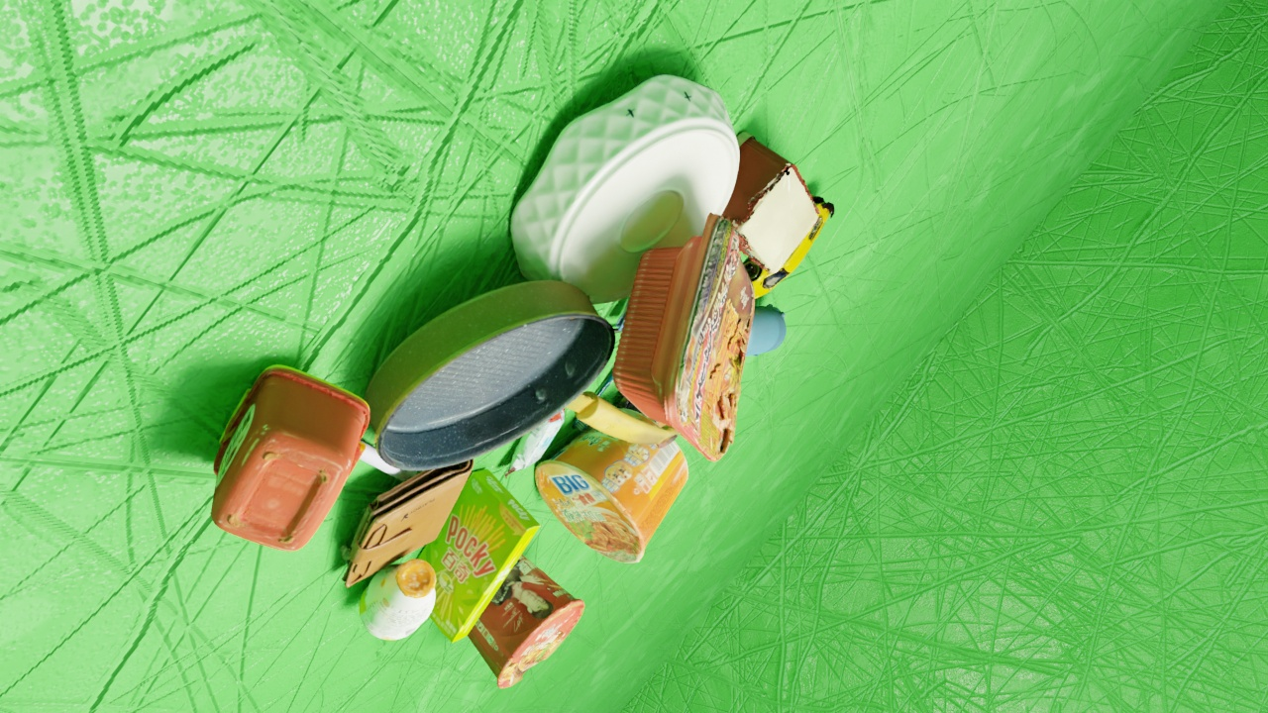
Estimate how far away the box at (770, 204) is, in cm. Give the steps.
Edge pixels: (739, 154), (818, 218)
Physical size ≈ 10.0 cm
Size in the image = √((818 - 739)² + (218 - 154)²) = 102 px
Focal length ≈ 910 px
Distance = focal length · physical size / size in the image = 910 · 10.0 / 102 = 89.2 cm
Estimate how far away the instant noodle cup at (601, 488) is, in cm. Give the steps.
Edge pixels: (534, 480), (687, 480)
Physical size ≈ 17.0 cm
Size in the image = 687 - 534 = 153 px
Distance = focal length · physical size / size in the image = 910 · 17.0 / 153 = 101.1 cm
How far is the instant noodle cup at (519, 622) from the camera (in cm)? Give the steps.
Edge pixels: (567, 591), (496, 684)
Physical size ≈ 14.0 cm
Size in the image = √((567 - 496)² + (684 - 591)²) = 117 px
Distance = focal length · physical size / size in the image = 910 · 14.0 / 117 = 108.9 cm
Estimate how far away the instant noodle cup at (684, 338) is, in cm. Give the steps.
Edge pixels: (720, 216), (685, 440)
Physical size ≈ 18.3 cm
Size in the image = √((720 - 685)² + (440 - 216)²) = 227 px
Distance = focal length · physical size / size in the image = 910 · 18.3 / 227 = 73.4 cm
